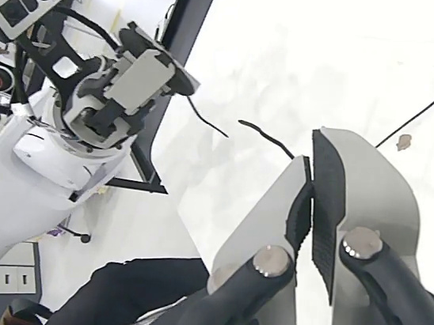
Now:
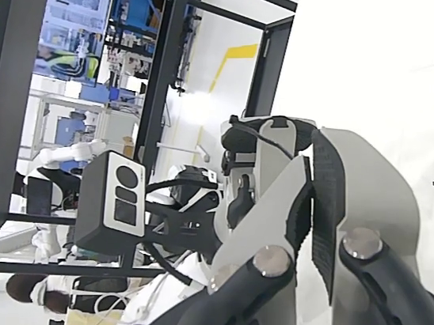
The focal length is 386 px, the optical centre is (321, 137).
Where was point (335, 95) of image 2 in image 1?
[273, 28]
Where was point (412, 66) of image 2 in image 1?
[360, 23]
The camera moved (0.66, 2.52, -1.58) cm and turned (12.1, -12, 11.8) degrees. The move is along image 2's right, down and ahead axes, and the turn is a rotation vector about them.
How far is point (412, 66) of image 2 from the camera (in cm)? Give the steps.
Match in image 1: (360, 23)
Lens distortion: small
Without the rotation = (360, 23) rotated by (-12.1, 12, -11.8) degrees = (425, 91)
Parallax in y = 91 - 66 = 25 px
Pixels from centre = 91 - 137 = -46 px
Depth = (focal length * move down - pixels from centre * move ahead) / parallax = (386 * 2.52 - (-46) * (-1.58)) / 25 = (972.72 - 72.68) / 25 = 900.04 / 25 = 36.0 cm
